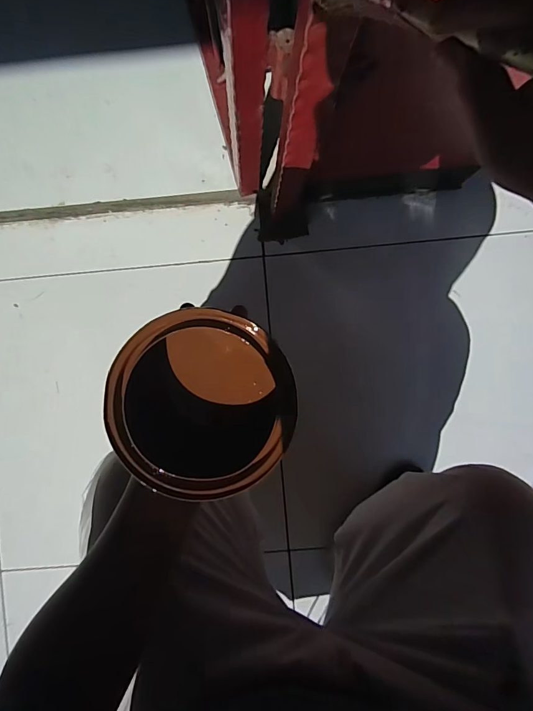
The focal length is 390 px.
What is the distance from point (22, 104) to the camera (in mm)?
723

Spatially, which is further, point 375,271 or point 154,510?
point 375,271

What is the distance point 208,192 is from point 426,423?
63.2 centimetres

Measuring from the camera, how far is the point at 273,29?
0.355 meters

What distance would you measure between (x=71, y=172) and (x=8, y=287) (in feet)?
0.880

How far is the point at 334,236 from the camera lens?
2.642 feet

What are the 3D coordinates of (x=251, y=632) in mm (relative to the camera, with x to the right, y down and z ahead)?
(-16, 269, 389)

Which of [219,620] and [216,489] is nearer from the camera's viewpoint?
[216,489]

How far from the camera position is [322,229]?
79.3 cm

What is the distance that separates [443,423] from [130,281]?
27.87 inches

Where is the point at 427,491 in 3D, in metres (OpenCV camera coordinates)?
(0.191, 0.162, 0.489)

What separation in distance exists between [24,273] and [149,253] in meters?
0.268

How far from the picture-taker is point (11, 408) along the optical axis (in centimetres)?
81.2

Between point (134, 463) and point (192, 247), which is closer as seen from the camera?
point (134, 463)

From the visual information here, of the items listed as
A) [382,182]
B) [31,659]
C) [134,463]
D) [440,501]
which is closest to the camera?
[134,463]

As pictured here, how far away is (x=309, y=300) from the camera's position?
0.823 metres

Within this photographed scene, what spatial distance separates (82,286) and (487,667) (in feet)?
2.711

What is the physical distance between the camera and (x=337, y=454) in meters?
0.833

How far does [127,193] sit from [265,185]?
267mm

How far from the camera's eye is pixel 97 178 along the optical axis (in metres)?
0.722

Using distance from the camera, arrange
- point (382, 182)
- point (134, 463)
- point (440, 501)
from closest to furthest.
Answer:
point (134, 463) < point (440, 501) < point (382, 182)

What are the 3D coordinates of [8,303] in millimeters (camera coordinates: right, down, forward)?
(-540, -109, 781)

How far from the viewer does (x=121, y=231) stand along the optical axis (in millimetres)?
780
